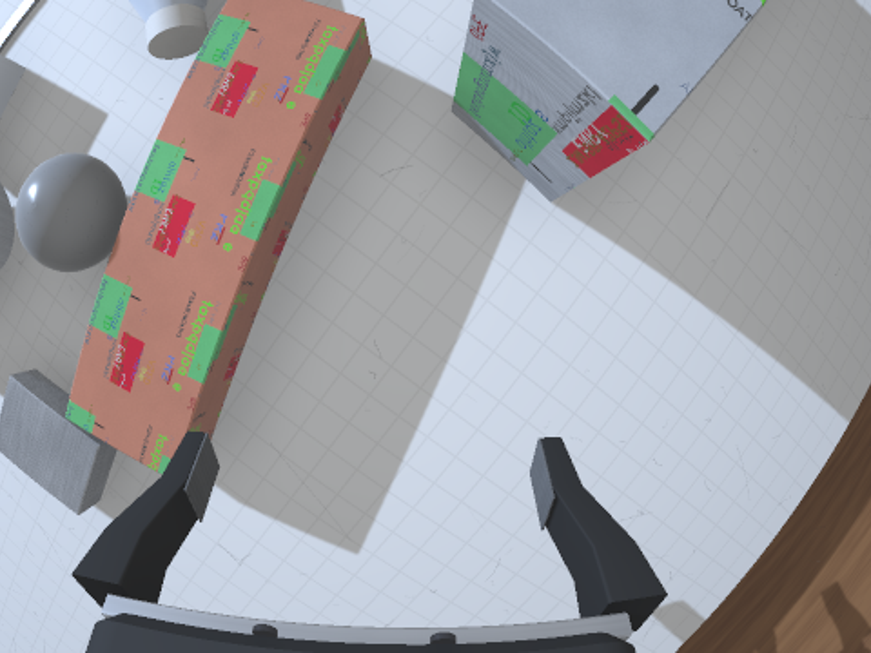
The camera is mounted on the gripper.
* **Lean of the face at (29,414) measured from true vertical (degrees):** 90
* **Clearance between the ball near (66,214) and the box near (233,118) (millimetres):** 10
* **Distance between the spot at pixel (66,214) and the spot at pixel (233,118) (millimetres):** 82
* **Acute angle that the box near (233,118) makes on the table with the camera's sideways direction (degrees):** 66
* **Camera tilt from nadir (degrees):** 5
